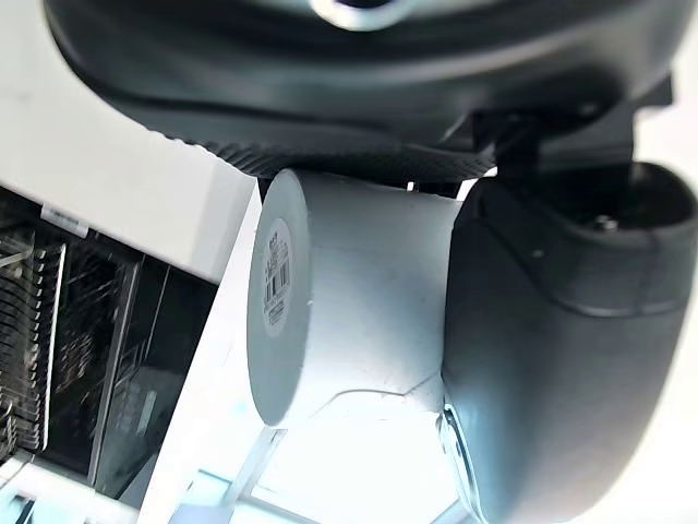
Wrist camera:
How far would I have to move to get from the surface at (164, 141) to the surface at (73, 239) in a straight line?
7.8 inches

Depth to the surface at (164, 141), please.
13.0 inches

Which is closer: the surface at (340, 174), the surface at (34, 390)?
The surface at (340, 174)

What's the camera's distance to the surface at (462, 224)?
2.4 inches

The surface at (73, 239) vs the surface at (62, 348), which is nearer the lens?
The surface at (73, 239)

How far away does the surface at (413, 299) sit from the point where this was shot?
2.7 inches

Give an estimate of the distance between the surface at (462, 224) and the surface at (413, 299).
0.7 inches

